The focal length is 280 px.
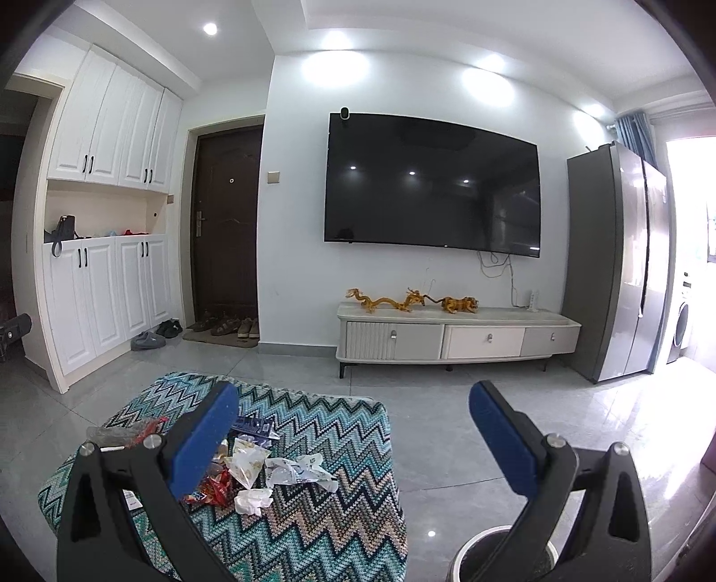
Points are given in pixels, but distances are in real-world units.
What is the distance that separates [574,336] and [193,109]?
12.868ft

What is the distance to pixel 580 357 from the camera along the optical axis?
1543mm

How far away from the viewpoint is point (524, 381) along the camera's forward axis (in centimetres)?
155.5

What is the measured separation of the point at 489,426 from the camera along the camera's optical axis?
0.309 feet

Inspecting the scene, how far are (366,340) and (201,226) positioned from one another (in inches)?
79.67

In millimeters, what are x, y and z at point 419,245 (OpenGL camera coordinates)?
(429, 368, -1741)

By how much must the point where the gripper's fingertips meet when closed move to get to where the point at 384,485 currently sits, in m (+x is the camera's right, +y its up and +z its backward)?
(0.046, -0.253, -0.232)

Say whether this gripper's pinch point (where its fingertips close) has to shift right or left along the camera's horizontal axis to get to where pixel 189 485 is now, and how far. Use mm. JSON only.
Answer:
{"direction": "left", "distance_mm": 58}

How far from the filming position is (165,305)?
220.5 cm

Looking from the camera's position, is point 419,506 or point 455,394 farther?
point 455,394

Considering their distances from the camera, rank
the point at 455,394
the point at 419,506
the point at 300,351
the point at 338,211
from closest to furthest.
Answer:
1. the point at 419,506
2. the point at 455,394
3. the point at 338,211
4. the point at 300,351

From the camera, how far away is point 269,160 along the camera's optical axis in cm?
166.1

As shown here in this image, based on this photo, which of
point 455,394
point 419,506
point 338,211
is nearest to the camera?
point 419,506

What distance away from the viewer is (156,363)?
62.54 inches

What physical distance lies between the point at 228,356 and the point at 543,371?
2.361 meters

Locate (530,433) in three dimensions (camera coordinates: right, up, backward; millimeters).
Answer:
(62, -46, -74)

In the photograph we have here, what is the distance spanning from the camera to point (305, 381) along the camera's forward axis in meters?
1.591

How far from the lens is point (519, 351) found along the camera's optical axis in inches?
63.56

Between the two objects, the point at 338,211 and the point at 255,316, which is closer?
the point at 338,211

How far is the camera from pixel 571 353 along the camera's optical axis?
1.662 meters

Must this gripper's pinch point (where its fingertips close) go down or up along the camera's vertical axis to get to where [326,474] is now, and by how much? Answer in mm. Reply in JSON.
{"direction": "down", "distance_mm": 229}

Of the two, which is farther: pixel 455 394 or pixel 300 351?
pixel 300 351

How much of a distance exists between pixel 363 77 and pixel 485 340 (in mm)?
2023

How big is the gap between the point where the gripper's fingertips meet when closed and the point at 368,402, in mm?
510

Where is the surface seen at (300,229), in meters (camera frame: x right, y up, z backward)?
(-0.358, 0.473, -1.747)

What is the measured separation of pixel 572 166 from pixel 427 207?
1420 millimetres
